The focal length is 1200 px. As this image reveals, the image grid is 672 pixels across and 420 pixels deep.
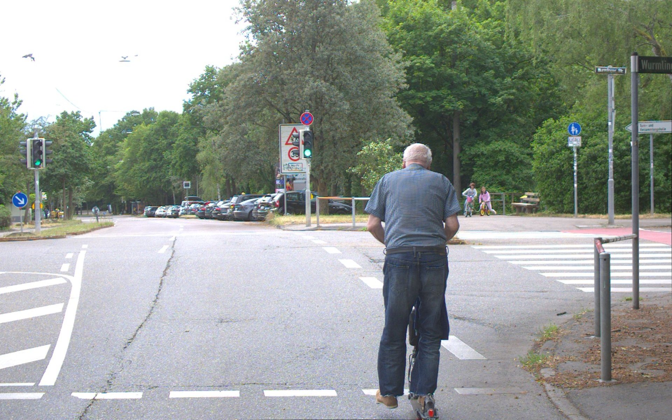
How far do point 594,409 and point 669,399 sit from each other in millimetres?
664

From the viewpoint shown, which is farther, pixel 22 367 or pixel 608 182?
pixel 608 182

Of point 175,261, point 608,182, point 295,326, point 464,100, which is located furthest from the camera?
point 464,100

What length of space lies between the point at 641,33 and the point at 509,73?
18.9 metres

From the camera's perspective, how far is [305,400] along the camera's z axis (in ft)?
28.5

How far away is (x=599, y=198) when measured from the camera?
4036cm

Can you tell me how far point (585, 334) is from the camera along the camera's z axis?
39.3 ft

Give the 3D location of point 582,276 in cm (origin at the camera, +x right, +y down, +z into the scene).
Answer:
(387, 110, 1865)

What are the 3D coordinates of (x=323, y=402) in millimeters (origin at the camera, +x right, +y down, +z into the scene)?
(-72, 1383, 8498)

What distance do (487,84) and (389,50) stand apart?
10.0 meters

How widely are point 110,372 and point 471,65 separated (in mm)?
46416

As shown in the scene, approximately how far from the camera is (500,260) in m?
21.3

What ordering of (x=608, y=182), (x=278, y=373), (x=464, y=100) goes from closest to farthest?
(x=278, y=373) → (x=608, y=182) → (x=464, y=100)

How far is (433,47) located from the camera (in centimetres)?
5557

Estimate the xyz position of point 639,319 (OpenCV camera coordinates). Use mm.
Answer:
(3350, 1239, 13137)

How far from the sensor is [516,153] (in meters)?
54.4

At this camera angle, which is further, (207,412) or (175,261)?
(175,261)

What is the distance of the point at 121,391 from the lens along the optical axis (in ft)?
29.4

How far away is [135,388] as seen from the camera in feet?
29.6

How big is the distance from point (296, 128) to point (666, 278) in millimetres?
30524

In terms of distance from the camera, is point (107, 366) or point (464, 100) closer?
point (107, 366)

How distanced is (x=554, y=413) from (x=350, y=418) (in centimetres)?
140

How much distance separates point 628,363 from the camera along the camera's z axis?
33.0ft
